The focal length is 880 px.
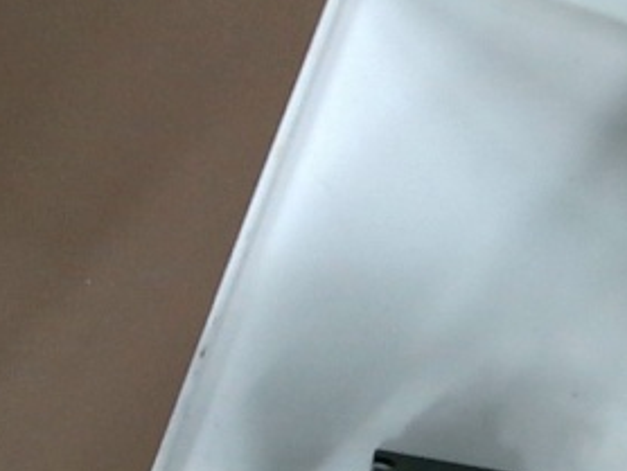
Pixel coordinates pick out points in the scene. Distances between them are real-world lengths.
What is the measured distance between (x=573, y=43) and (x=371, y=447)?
3.45 inches

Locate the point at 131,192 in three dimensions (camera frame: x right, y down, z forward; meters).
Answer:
(-0.075, -0.018, 0.388)

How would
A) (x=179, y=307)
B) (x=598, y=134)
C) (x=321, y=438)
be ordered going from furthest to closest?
(x=179, y=307)
(x=321, y=438)
(x=598, y=134)

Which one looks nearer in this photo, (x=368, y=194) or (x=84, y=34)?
(x=368, y=194)

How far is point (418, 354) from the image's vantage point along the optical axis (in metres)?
0.171

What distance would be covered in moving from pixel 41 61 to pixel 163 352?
13.3 centimetres

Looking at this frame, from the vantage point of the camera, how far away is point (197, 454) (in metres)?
0.177

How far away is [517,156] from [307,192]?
4.0 centimetres

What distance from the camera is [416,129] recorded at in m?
0.160

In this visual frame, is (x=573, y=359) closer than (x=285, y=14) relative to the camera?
Yes

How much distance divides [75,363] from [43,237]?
0.189ft

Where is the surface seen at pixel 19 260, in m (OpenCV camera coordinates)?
(-0.123, 0.011, 0.398)

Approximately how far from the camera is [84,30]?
376 mm

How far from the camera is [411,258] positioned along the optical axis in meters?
0.167

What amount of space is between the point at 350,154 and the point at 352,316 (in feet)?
0.104

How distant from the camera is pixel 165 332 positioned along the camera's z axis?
15.77 inches

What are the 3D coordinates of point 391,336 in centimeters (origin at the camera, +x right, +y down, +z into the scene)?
(1.5, 2.0, 17.1)

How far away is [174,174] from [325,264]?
8.96 inches

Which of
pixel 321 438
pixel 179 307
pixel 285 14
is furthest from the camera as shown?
pixel 179 307

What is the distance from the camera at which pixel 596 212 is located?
0.161 metres

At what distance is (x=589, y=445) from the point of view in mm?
174

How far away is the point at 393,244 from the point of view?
167 mm
